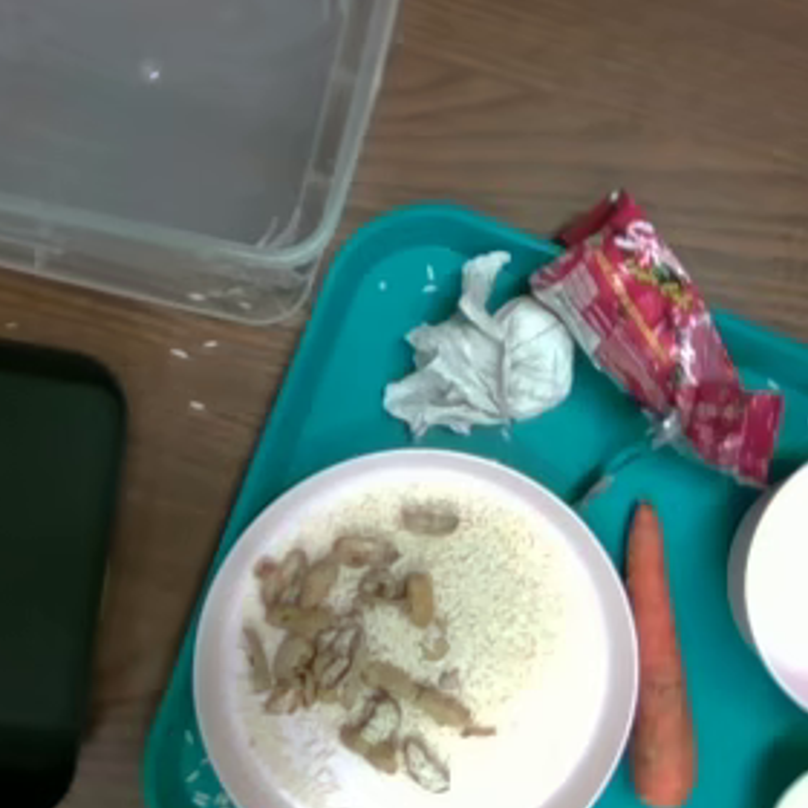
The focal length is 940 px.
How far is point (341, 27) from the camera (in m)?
0.410
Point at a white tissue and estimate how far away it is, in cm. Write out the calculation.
Pixel: (492, 379)
Opposite edges: (431, 426), (538, 305)
Apparent span = sqrt((538 - 431)^2 + (426 - 305)^2) = 162 px
True span ≈ 6.6 cm
Distance from the camera = focal length * true span / apparent span = 940 * 6.6 / 162 = 38.3 cm
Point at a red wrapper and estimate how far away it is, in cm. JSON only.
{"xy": [618, 292], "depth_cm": 38.9}
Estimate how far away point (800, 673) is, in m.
0.408
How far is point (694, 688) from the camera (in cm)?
42.0
